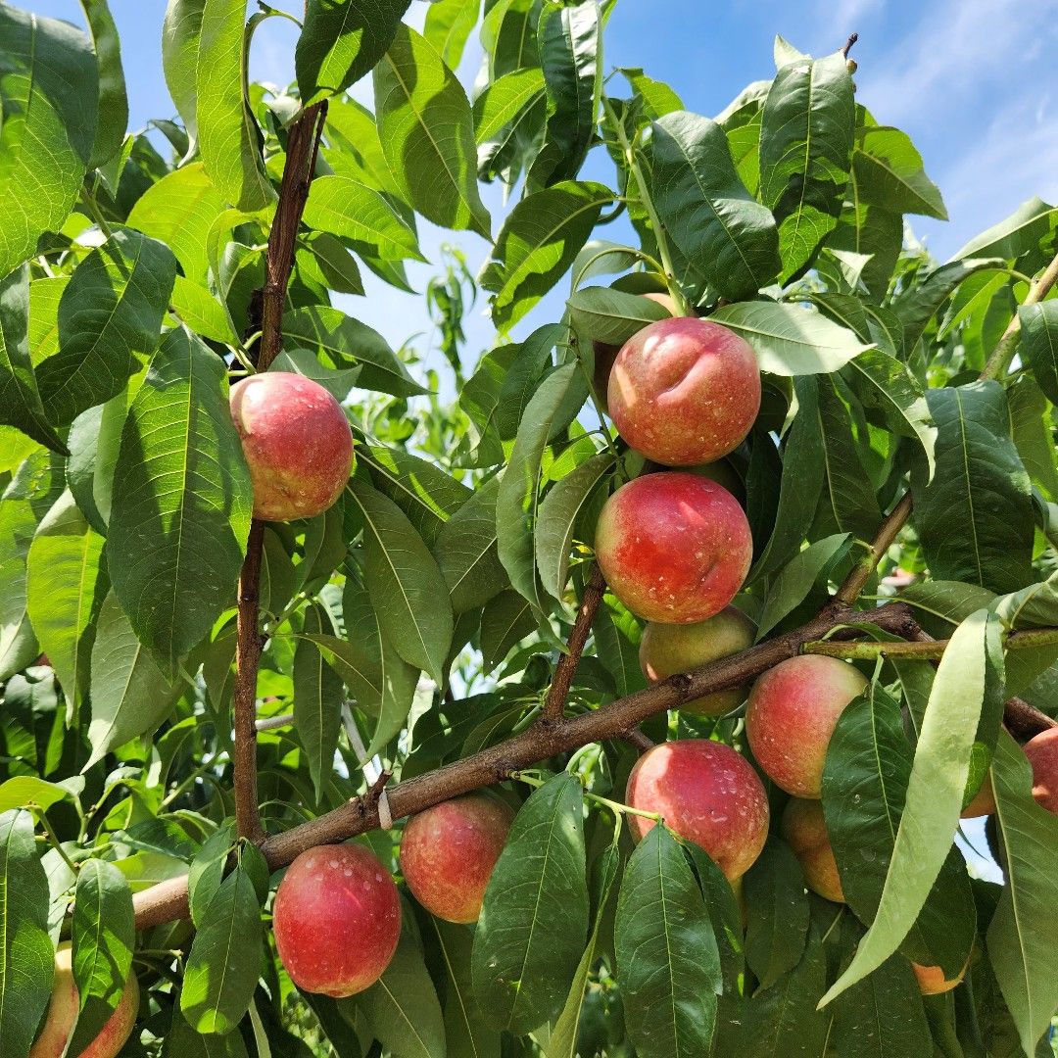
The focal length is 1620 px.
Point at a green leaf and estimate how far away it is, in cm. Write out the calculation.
Location: (934, 789)
Opposite edges: (829, 1001), (987, 613)
Apparent span = √((987 - 829)² + (1001 - 613)²) = 419 px
Actual span ≈ 15.9 cm
Distance = focal length · actual span / apparent span = 1620 · 15.9 / 419 = 61.5 cm
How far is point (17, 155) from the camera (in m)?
0.631
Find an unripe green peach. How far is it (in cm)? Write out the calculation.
Location: (697, 653)
Opposite edges: (639, 656), (751, 646)
Apparent span = √((751 - 639)² + (656 - 646)²) = 112 px
Actual span ≈ 5.6 cm
Distance = focal length · actual span / apparent span = 1620 · 5.6 / 112 = 81.0 cm
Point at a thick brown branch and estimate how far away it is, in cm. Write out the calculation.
Location: (532, 751)
Opposite edges: (135, 904), (897, 603)
Apparent span = √((897 - 135)² + (904 - 603)²) = 819 px
Actual span ≈ 39.4 cm
Distance = focal length · actual span / apparent span = 1620 · 39.4 / 819 = 77.9 cm
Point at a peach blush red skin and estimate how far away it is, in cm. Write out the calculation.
Location: (673, 546)
Opposite edges: (602, 510), (742, 581)
Apparent span = √((742 - 602)² + (581 - 510)²) = 157 px
Actual span ≈ 7.1 cm
Distance = focal length · actual span / apparent span = 1620 · 7.1 / 157 = 73.3 cm
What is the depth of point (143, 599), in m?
0.672
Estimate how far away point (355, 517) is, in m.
0.828
